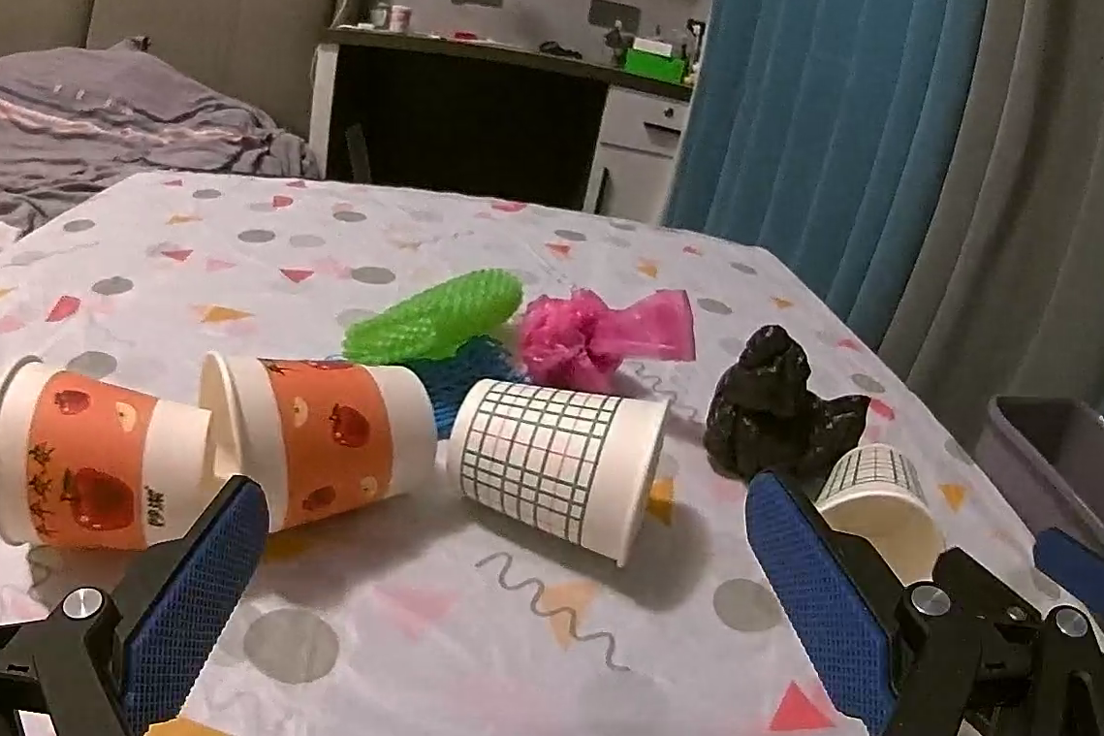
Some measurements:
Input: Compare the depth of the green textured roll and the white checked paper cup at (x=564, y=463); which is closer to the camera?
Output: The white checked paper cup.
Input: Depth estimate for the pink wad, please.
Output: 317 mm.
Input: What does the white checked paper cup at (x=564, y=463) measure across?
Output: 53 mm.
